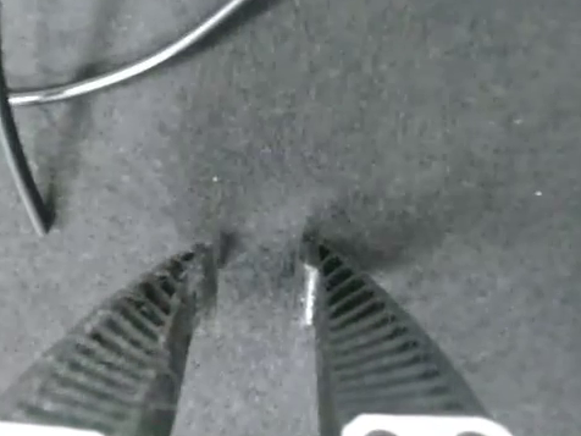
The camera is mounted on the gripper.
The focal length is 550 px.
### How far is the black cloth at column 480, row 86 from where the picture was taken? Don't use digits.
one hundred five millimetres

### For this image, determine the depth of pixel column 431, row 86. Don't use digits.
one hundred six millimetres

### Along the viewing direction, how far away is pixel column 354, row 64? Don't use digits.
one hundred five millimetres

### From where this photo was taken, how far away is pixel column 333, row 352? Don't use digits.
ninety-three millimetres

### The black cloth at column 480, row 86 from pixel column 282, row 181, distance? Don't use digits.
forty-two millimetres

